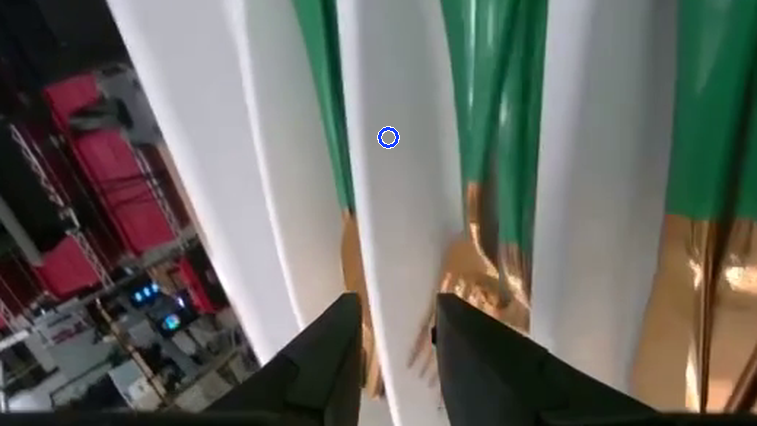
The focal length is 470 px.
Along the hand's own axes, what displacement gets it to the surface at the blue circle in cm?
left: 0.2, up: 3.3 and forward: 5.0
